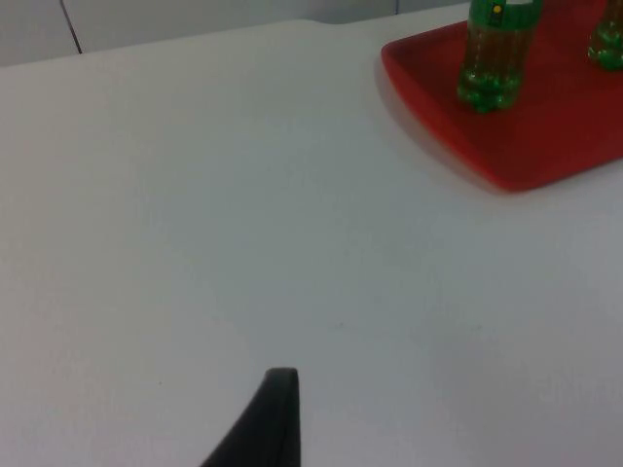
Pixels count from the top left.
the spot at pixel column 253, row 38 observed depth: 28.6 in
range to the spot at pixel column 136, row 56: 27.7 in
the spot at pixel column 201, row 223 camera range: 20.8 in
